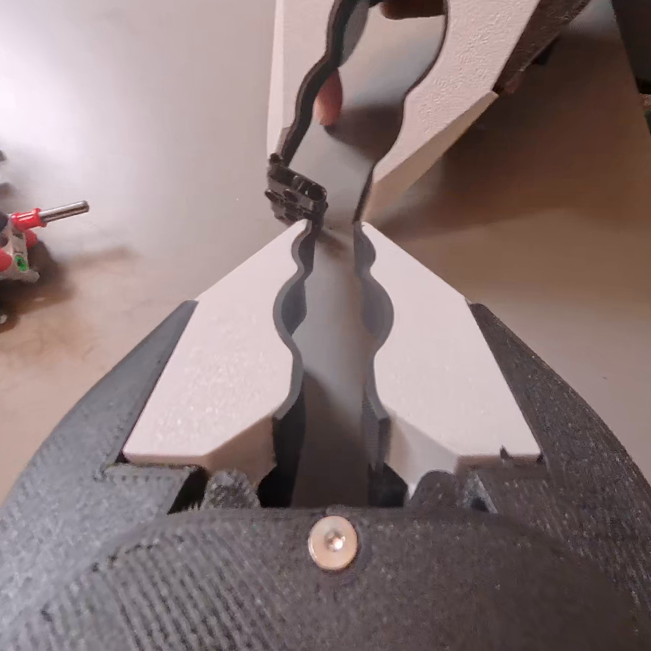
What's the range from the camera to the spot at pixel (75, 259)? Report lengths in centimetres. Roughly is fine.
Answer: Looking through the camera, the spot at pixel (75, 259) is about 16 cm away.
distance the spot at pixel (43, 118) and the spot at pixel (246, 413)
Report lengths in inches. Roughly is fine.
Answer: The estimated distance from the spot at pixel (246, 413) to the spot at pixel (43, 118) is 7 in.
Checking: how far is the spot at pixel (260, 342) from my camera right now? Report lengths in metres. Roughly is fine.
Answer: The spot at pixel (260, 342) lies at roughly 0.09 m from the camera.
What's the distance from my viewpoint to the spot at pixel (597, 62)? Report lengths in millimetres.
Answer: The estimated depth of the spot at pixel (597, 62) from the camera is 196 mm.
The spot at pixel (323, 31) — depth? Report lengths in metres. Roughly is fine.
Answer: Seen from the camera, the spot at pixel (323, 31) lies at a depth of 0.12 m.
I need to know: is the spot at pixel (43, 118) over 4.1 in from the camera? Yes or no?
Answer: Yes.
